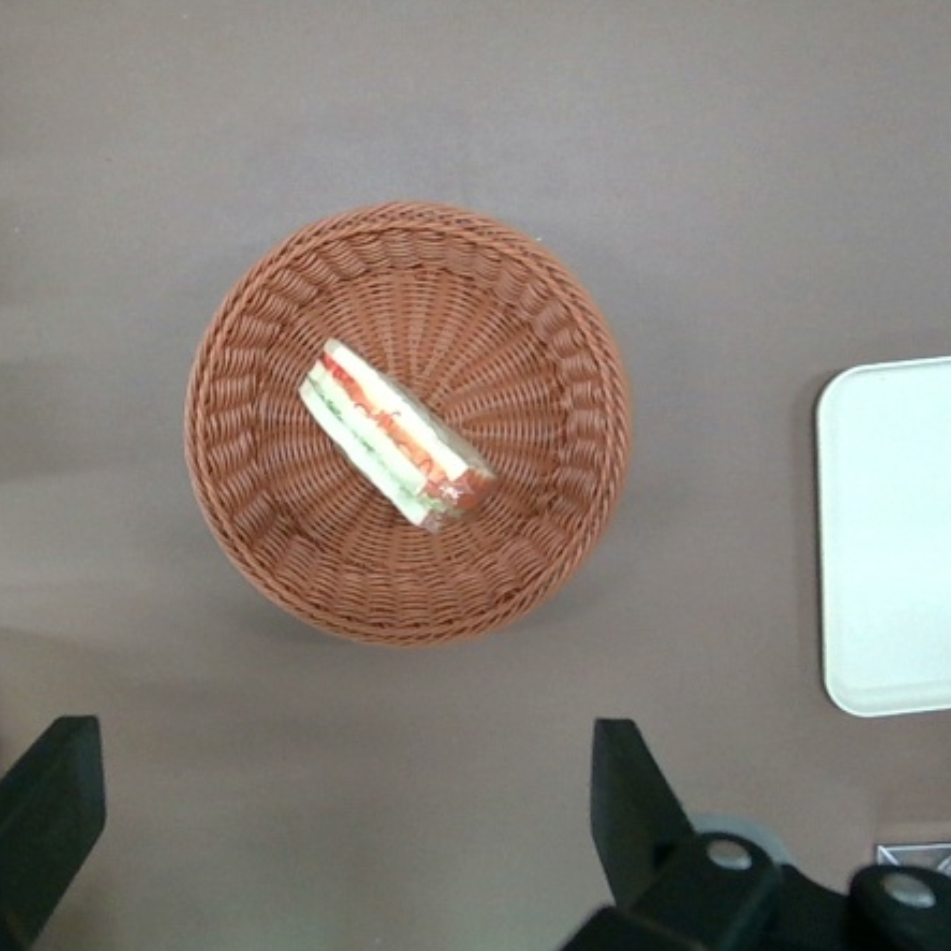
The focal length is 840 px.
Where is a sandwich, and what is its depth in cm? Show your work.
Location: (396, 439)
Opposite edges: (357, 464), (419, 402)
Span in the image = √((419 - 357)² + (464 - 402)²) = 88 px
True span ≈ 5.3 cm
Depth = focal length · true span / span in the image = 840 · 5.3 / 88 = 50.6 cm
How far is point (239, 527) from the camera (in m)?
0.568
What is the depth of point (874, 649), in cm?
62.2
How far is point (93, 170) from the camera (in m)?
0.574
